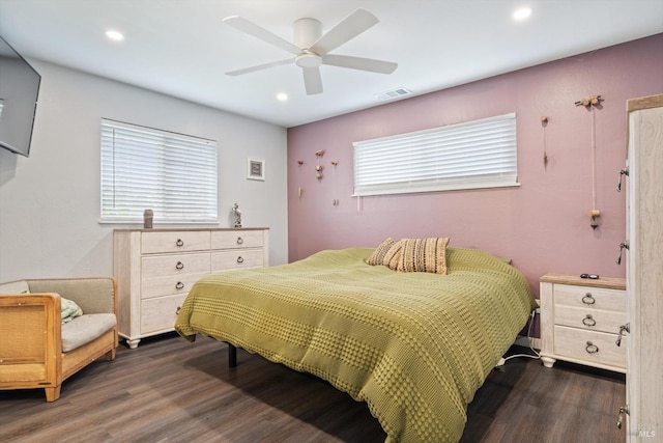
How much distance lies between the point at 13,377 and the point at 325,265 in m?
2.31

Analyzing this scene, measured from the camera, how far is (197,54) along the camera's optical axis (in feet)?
9.41

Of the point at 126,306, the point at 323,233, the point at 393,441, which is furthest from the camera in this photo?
the point at 323,233

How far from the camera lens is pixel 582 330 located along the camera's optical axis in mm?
2553

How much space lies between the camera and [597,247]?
9.19ft

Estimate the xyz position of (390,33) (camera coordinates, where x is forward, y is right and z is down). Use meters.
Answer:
(2.57, 0.43, -1.39)

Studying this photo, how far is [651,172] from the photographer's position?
0.99 m

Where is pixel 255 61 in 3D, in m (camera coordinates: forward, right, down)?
(3.03, -0.66, -1.39)

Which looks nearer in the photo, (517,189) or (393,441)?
(393,441)

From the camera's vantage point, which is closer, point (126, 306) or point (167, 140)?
point (126, 306)

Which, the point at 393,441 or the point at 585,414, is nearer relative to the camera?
the point at 393,441

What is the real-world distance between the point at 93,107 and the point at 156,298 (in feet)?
6.22

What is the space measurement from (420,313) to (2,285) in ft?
9.29

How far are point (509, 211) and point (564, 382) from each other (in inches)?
58.0

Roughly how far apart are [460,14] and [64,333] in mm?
3378

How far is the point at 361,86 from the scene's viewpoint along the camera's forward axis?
3.57m

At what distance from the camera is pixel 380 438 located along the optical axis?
174 centimetres

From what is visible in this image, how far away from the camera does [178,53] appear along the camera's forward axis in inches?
112

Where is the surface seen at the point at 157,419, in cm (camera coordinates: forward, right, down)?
(194, -97, 111)

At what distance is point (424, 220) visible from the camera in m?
3.77

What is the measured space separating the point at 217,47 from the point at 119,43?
733 millimetres

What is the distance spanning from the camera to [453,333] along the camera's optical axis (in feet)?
5.24

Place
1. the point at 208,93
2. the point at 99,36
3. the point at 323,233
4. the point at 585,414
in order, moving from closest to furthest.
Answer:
the point at 585,414, the point at 99,36, the point at 208,93, the point at 323,233
